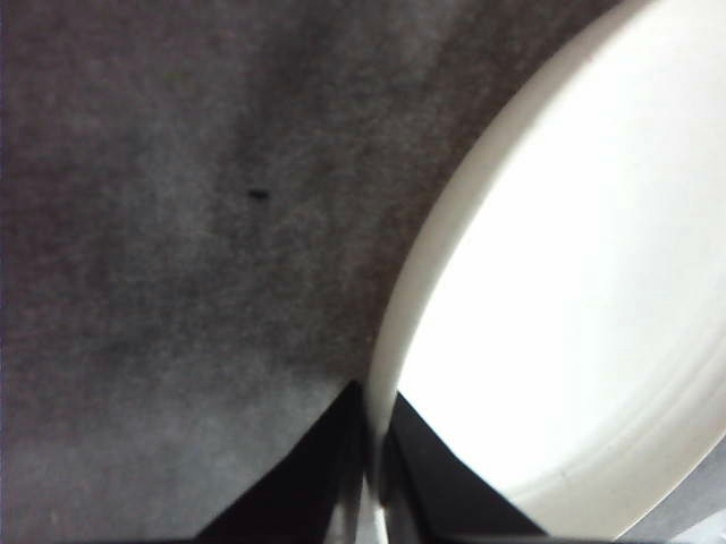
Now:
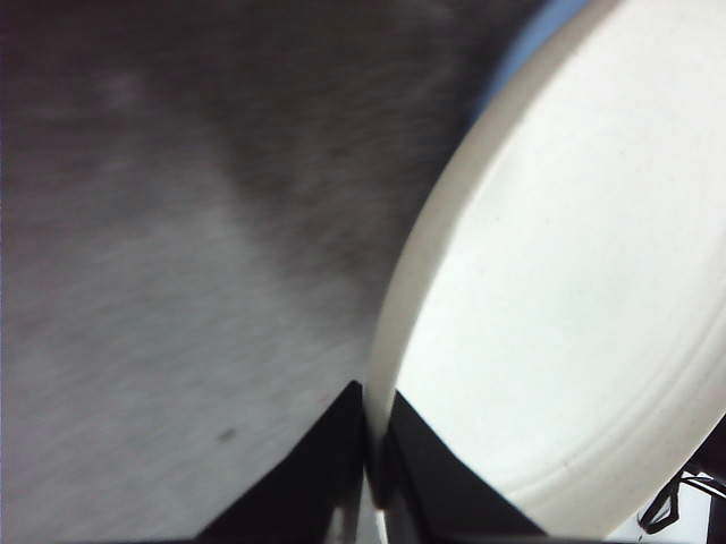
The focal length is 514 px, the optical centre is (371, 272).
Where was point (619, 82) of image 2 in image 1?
out of view
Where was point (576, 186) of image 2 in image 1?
out of view
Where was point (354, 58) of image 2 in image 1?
out of view
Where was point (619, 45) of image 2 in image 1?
out of view
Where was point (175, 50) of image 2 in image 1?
out of view
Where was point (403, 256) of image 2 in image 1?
moved
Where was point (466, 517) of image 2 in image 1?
on the gripper
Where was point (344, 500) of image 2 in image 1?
on the gripper
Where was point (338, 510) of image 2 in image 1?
on the gripper
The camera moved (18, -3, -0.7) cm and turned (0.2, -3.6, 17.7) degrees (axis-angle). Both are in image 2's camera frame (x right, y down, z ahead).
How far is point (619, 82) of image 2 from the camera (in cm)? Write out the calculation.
In image 1: out of view, so can't triangulate
Depth ≈ 12.6 cm
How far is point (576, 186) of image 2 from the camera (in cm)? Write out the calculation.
In image 1: out of view, so can't triangulate
Depth ≈ 14.0 cm
